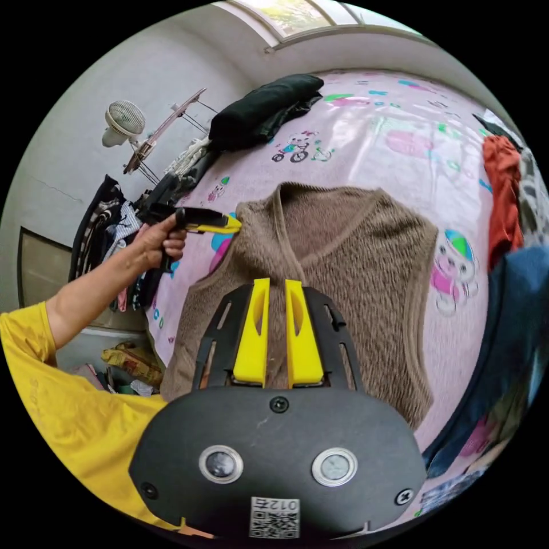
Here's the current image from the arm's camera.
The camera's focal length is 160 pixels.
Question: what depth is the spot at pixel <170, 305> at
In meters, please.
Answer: 0.458 meters or so.

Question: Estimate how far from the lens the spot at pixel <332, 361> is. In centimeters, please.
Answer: 6.4 centimeters from the camera.

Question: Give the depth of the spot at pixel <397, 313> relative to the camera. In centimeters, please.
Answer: It's roughly 16.6 centimeters from the lens.

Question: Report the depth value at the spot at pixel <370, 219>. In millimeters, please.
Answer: About 207 millimeters from the camera.

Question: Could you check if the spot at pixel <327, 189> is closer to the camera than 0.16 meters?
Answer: no

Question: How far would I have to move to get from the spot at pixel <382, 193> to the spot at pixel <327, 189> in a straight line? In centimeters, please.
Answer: I get 10.1 centimeters.

